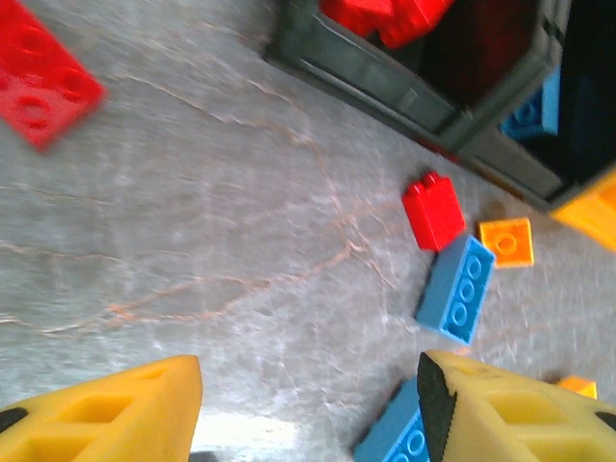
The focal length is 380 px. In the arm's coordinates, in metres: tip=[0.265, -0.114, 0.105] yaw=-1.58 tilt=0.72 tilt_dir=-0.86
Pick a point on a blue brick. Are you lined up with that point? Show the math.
Blue brick: at (395, 438)
Going straight down, the gripper lands at: (195, 309)
Error right in the picture ≈ 0.104 m
Error up in the picture ≈ -0.082 m
Picture right, in the arm's axes = (cos(yaw), sin(yaw)) = (cos(-1.58), sin(-1.58)) = (-0.009, -1.000)
Picture up, in the arm's axes = (-sin(yaw), cos(yaw)) = (1.000, -0.009)
Move = error right × picture right + error up × picture up = 0.104 × (-0.009, -1.000) + (-0.082) × (1.000, -0.009) = (-0.083, -0.103) m
New position = tip + move = (0.265, -0.114) + (-0.083, -0.103) = (0.182, -0.217) m
Length of the move = √((-0.083)² + (-0.103)²) = 0.132 m
Lined up (within 0.02 m)? 0.132 ≥ 0.02, so no
